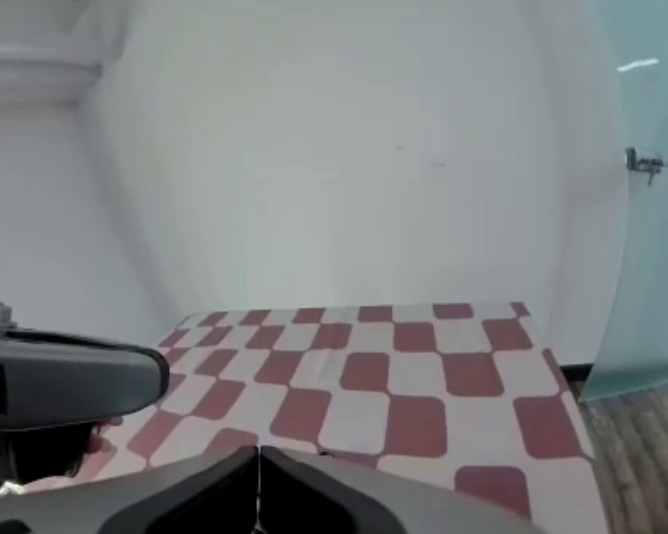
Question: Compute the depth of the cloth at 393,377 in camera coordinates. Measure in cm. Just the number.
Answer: 33.5

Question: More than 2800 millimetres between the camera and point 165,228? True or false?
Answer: false

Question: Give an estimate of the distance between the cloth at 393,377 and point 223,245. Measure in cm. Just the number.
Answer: 106.2

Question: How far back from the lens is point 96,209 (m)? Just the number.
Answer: 1.095

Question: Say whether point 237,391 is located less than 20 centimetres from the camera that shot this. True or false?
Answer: false

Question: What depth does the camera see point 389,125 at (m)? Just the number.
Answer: 0.908

